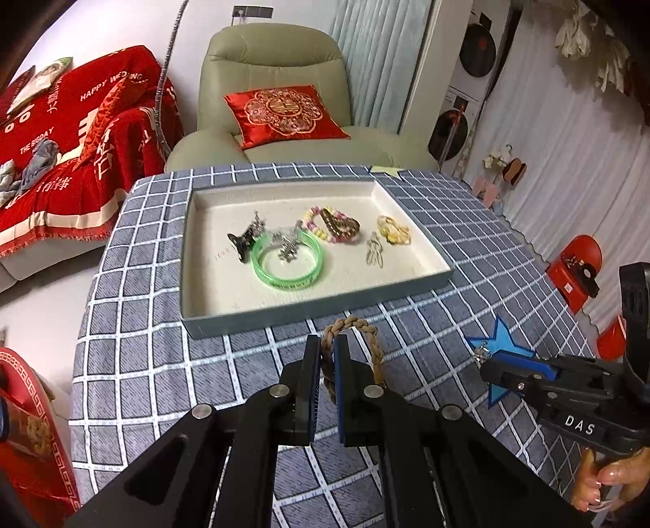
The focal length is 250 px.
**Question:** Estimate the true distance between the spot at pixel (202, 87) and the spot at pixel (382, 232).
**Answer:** 114.5 centimetres

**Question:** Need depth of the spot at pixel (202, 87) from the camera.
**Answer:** 79.9 centimetres

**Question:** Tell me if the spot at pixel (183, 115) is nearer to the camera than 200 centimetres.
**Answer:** yes

